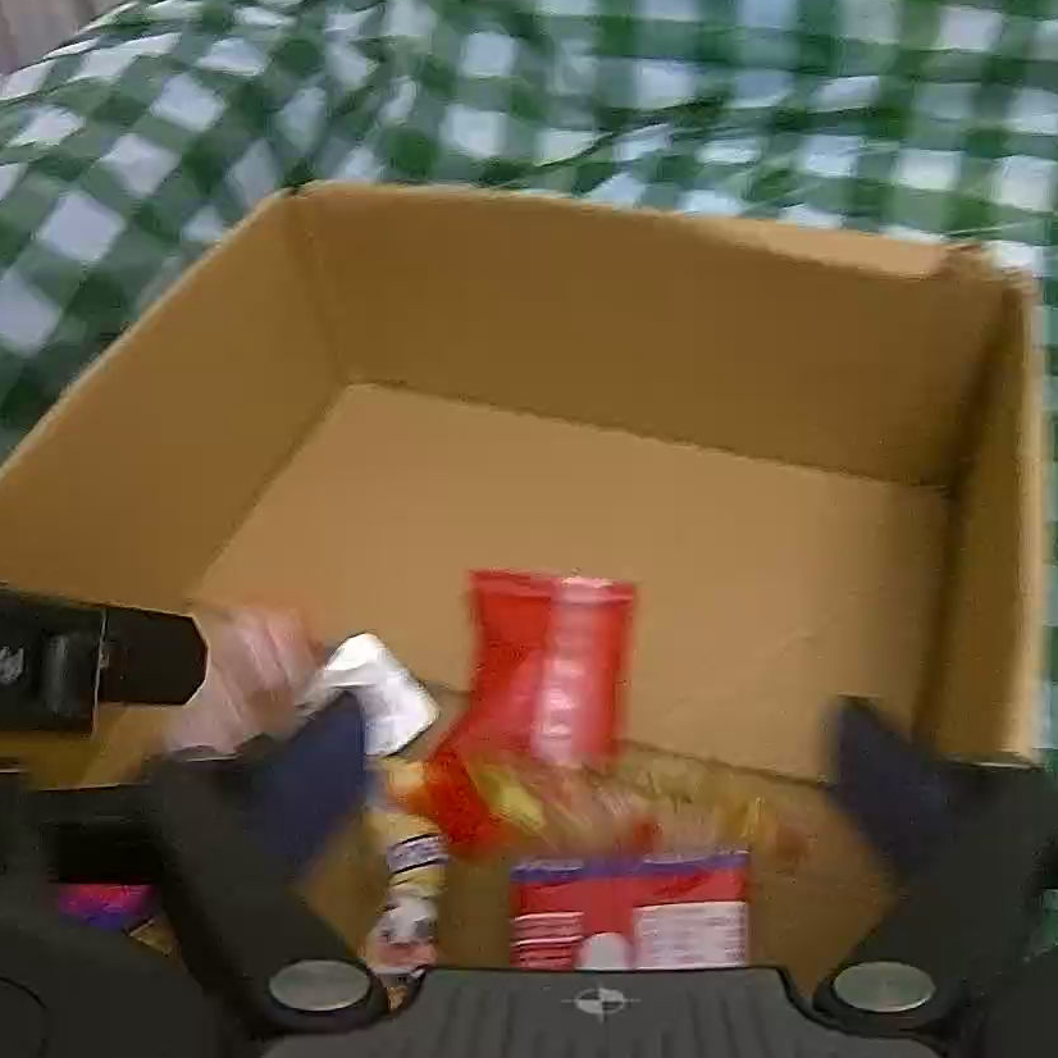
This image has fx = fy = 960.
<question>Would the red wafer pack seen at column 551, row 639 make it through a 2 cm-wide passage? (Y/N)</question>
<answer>N.</answer>
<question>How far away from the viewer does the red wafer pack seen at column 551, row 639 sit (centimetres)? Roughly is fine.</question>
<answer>30 cm.</answer>
